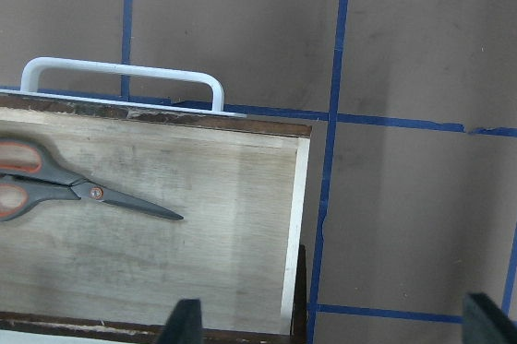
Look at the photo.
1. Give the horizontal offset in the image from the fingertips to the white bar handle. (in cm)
left 22.7
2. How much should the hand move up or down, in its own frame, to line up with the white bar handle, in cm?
up 10.9
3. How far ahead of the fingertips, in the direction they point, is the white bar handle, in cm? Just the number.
20.4
